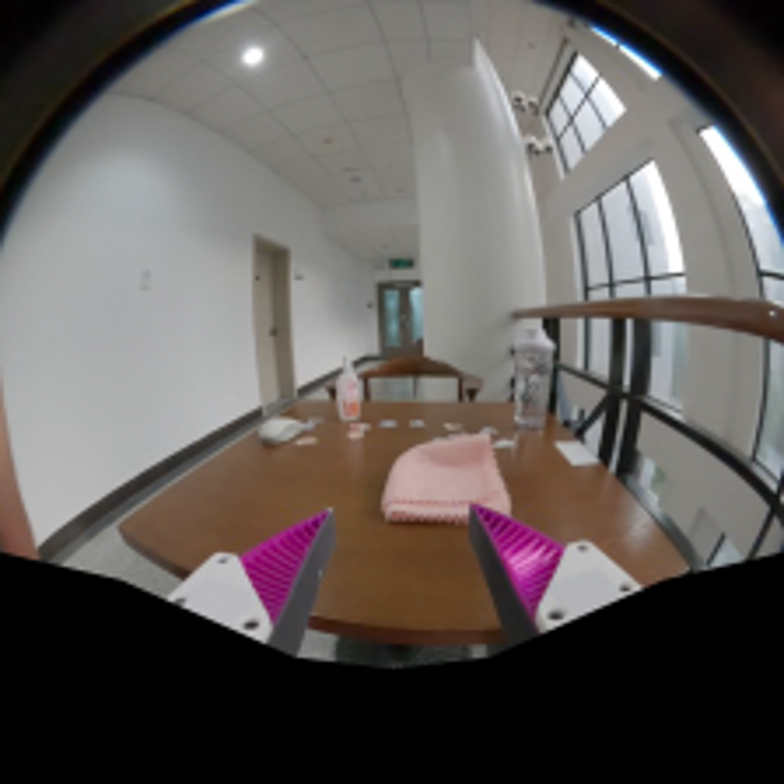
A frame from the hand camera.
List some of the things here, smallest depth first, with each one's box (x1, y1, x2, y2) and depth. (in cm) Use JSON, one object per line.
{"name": "pink towel", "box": [382, 434, 511, 525], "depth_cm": 38.5}
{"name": "white paper card", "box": [556, 441, 598, 466], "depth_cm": 45.7}
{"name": "clear plastic bottle", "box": [514, 326, 553, 430], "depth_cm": 54.2}
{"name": "white computer mouse", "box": [259, 416, 308, 444], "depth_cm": 56.5}
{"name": "clear plastic bottle", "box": [336, 357, 360, 420], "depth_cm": 67.2}
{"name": "wooden chair", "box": [326, 357, 483, 402], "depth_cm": 106.7}

